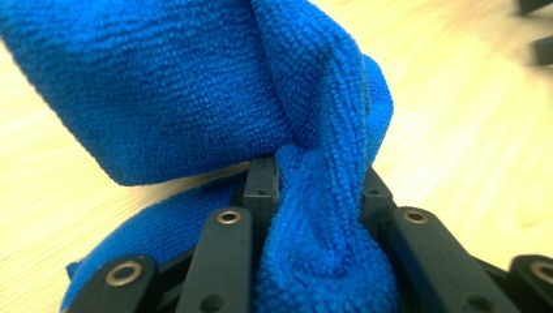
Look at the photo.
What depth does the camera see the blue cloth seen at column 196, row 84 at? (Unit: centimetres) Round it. The camera is 8 centimetres from the blue cloth seen at column 196, row 84.
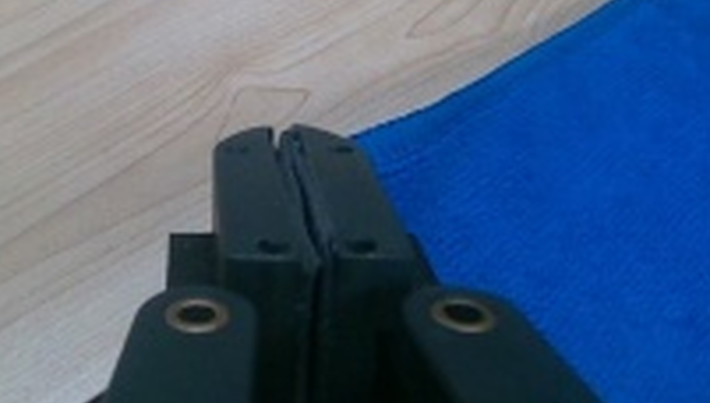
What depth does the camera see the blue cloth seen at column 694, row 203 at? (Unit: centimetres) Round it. The camera is 22 centimetres from the blue cloth seen at column 694, row 203.
